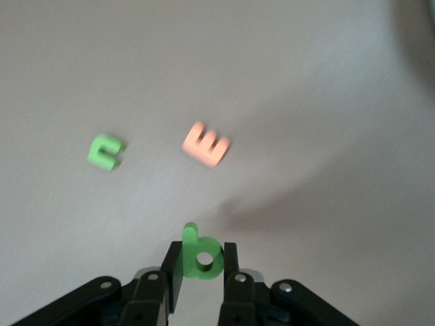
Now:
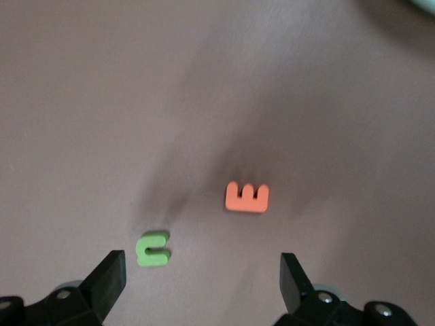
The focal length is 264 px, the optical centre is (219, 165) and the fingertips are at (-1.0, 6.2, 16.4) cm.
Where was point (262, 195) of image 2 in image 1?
[219, 149]
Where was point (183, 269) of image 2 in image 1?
[123, 182]
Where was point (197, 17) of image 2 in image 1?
out of view
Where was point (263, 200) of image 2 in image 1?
[217, 155]
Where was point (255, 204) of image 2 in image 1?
[208, 156]
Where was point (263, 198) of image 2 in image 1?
[218, 154]
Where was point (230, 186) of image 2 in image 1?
[196, 126]
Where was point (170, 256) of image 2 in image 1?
[118, 165]
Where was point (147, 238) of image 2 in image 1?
[105, 139]
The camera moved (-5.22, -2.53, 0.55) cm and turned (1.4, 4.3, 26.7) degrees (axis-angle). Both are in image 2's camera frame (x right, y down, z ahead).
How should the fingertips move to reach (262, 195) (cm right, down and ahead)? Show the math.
Match in image 1: (219, 149)
Lens distortion: small
Corrected for the turn = (219, 149) rotated by (-1.4, -4.3, -26.7) degrees = (194, 161)
Shift in x = 194 - 262 = -68 px
Pixels from centre = 194 - 219 = -25 px
Depth = (focal length × move right - pixels from centre × move ahead) / shift = (264 × (-5.22) - (-25) × 0.55) / (-68) = (-1378.08 - (-13.75)) / (-68) = -1364.33 / (-68) = 20.1 cm
Right of the camera = (x - centre x) × depth / focal length = (262 - 219) × 20.1 / 264 = 3.3 cm
Down from the camera = (y - centre y) × depth / focal length = (195 - 165) × 20.1 / 264 = 2.3 cm
From the fingertips = (right, down, depth) - fingertips = (3.3, 2.3, 20.1) - (-1.0, 6.2, 16.4) = (4.3, -3.9, 3.7) cm
If I closed now, would that point be between the fingertips? no
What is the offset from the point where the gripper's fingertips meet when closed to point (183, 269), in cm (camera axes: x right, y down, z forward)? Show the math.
Match in image 1: (123, 182)
Lens distortion: small
Corrected for the turn = (123, 182) rotated by (-1.4, -4.3, -26.7) degrees = (120, 236)
Shift in x = 120 - 183 = -63 px
Pixels from centre = 120 - 219 = -99 px
Depth = (focal length × move right - pixels from centre × move ahead) / shift = (264 × (-5.22) - (-99) × 0.55) / (-63) = (-1378.08 - (-54.45)) / (-63) = -1323.63 / (-63) = 21.0 cm
Right of the camera = (x - centre x) × depth / focal length = (183 - 219) × 21.0 / 264 = -2.9 cm
Down from the camera = (y - centre y) × depth / focal length = (269 - 165) × 21.0 / 264 = 8.3 cm
From the fingertips = (right, down, depth) - fingertips = (-2.9, 8.3, 21.0) - (-1.0, 6.2, 16.4) = (-1.9, 2.1, 4.6) cm
If I closed now, would that point be between the fingertips? no
